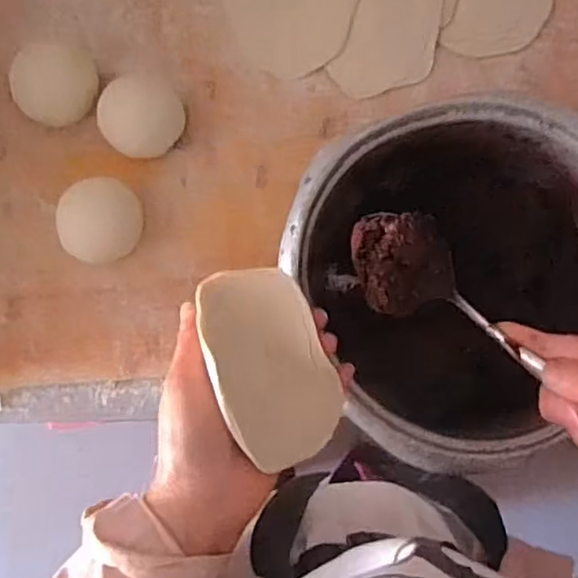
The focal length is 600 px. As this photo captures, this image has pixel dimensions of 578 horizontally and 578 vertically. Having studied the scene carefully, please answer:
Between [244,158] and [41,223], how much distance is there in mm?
202

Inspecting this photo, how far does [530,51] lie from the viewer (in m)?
0.576

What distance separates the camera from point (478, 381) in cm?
44.3

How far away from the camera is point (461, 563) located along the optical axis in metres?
0.273

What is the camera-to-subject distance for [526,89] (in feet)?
1.891

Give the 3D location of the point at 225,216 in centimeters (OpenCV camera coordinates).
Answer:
(-5.9, -7.0, 57.6)

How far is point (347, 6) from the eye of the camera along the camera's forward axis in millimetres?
569

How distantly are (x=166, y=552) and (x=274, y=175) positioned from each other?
360 millimetres

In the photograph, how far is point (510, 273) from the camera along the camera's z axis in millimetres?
495

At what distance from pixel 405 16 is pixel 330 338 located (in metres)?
0.362

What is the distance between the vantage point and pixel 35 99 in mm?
562

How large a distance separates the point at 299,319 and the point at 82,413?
31.7cm

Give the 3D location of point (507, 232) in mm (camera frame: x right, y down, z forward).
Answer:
(188, -49, 495)

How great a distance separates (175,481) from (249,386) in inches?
2.78

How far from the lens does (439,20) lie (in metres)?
0.570

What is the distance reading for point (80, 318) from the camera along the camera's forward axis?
0.585 meters

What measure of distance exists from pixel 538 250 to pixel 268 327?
0.827ft

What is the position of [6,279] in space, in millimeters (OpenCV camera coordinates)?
(-262, -10, 583)
